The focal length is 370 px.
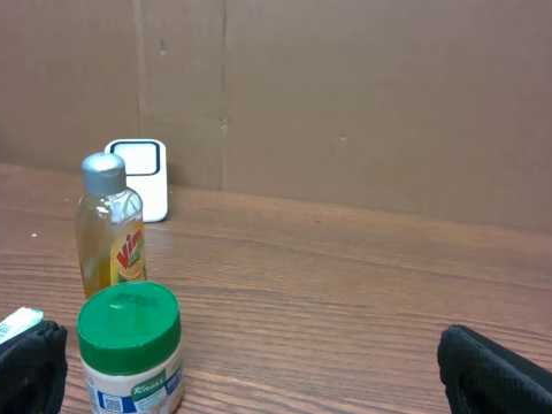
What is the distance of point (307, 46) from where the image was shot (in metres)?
0.534

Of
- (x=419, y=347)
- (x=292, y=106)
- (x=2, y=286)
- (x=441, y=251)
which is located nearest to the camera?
(x=419, y=347)

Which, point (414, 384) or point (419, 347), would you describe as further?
point (419, 347)

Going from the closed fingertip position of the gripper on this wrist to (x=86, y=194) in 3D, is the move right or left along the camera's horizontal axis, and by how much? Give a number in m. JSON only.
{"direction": "left", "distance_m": 0.141}

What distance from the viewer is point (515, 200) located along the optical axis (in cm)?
58.1

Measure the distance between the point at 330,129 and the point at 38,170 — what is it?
538 mm

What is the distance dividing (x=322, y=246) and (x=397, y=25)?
31.5cm

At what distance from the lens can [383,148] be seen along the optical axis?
57.8 centimetres

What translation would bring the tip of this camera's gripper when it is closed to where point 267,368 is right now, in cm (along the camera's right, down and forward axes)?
(-0.3, 10.2, 22.0)

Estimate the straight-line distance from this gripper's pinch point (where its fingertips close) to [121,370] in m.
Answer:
0.169

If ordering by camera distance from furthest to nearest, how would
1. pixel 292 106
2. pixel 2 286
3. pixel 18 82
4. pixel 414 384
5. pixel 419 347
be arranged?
pixel 18 82
pixel 292 106
pixel 2 286
pixel 419 347
pixel 414 384

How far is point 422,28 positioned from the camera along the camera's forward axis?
50.4 centimetres

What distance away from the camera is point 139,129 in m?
0.628

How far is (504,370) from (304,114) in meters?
0.531

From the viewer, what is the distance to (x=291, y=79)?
0.556 metres

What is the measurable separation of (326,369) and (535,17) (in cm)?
50.1

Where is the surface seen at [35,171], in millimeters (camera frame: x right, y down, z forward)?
(-445, -65, 667)

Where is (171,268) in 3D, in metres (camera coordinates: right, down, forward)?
(-0.122, 0.072, 0.431)

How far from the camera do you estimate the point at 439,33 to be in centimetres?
50.3

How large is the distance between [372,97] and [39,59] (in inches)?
21.61

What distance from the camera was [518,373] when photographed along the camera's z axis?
70mm

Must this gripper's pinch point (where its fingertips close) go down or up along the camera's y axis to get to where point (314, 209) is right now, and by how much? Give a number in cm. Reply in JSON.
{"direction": "up", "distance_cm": 3.0}

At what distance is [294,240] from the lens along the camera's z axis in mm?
512

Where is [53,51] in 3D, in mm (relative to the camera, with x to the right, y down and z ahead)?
(-369, -258, 597)

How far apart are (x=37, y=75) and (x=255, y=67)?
15.20 inches

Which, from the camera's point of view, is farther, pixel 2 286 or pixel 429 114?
pixel 429 114

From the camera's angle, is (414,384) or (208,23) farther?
(208,23)
